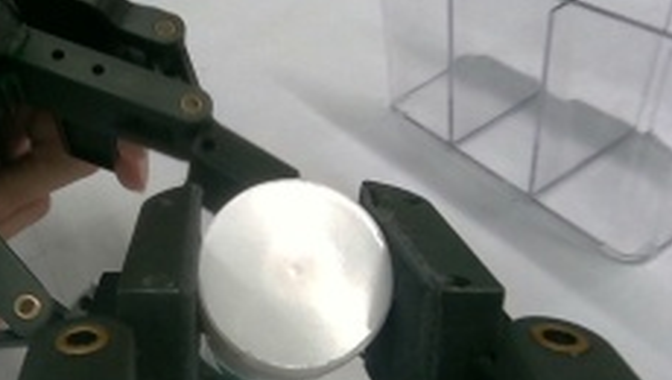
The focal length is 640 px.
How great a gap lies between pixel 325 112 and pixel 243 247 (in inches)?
9.04

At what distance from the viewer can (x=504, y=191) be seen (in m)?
0.261

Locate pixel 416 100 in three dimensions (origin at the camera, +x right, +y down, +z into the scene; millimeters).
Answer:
(33, -38, 283)

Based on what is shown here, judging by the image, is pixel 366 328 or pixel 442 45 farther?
pixel 442 45

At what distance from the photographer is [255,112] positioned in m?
0.318

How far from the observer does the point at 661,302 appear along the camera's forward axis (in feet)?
0.716

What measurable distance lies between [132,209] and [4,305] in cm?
16.3

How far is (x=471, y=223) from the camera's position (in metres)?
0.251

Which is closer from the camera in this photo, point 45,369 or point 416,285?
point 45,369

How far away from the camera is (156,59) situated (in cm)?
16.0

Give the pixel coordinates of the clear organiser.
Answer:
(615,39)

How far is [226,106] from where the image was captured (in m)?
0.325

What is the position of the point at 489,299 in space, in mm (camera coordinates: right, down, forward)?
(17, 13, 78)

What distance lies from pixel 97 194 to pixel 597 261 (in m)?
0.209

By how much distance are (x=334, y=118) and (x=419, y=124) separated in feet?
0.132

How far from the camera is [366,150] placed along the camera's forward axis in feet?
0.945

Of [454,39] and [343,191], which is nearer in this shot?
[454,39]

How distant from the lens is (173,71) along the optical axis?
162mm
